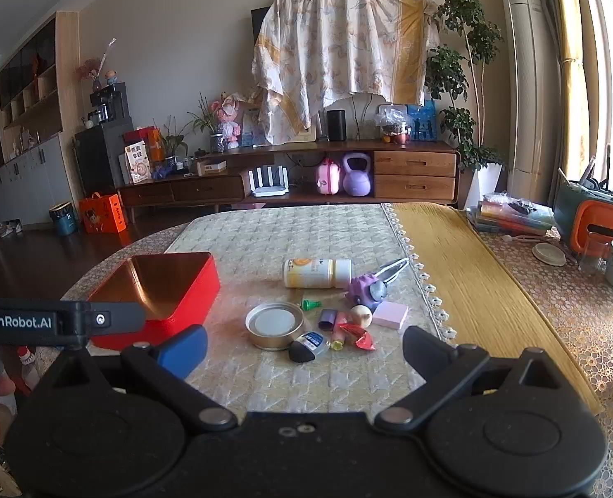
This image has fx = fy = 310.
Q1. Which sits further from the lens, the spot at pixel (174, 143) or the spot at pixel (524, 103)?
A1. the spot at pixel (174, 143)

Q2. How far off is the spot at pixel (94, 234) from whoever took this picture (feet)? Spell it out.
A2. seven feet

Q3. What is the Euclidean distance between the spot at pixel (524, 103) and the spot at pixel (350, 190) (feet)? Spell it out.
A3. four feet

